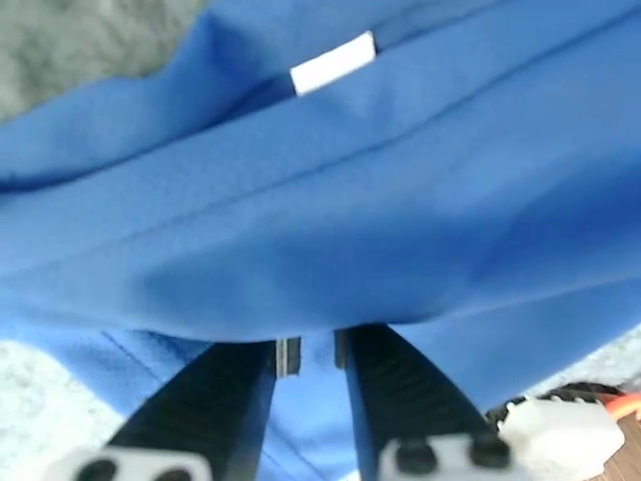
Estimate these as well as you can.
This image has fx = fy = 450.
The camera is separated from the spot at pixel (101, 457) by 7.3 centimeters.
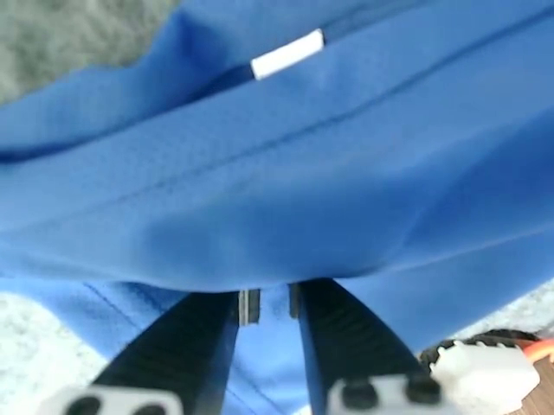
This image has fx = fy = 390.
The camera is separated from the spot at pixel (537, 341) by 20.9 centimeters.
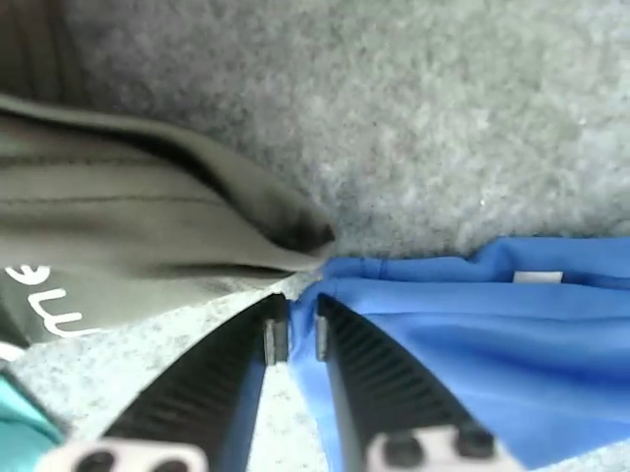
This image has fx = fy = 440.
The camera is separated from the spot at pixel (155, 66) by 10.1 centimeters.
